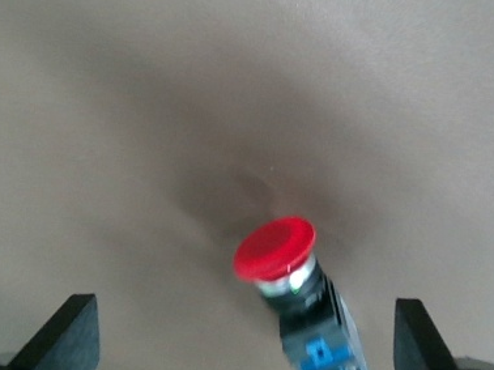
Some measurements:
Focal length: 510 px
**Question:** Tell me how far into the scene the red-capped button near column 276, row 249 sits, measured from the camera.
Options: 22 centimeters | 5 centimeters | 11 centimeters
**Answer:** 22 centimeters

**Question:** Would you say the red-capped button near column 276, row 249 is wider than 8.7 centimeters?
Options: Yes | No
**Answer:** No

